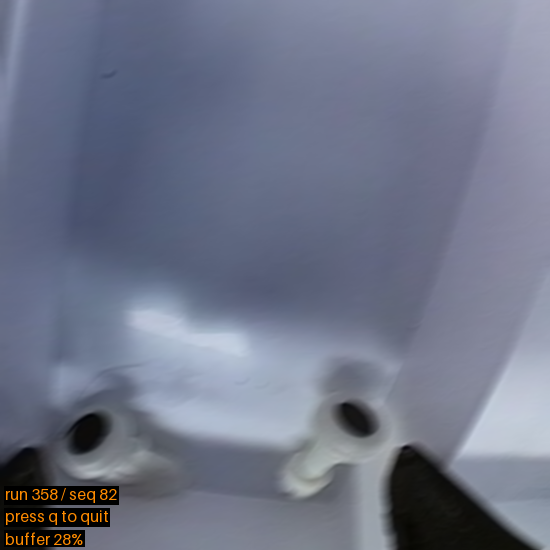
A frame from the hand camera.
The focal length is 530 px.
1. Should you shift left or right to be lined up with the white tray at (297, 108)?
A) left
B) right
B
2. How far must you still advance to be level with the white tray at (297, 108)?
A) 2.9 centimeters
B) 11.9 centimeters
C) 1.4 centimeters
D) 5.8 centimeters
A
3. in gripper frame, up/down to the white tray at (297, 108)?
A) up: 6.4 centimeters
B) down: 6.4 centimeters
A
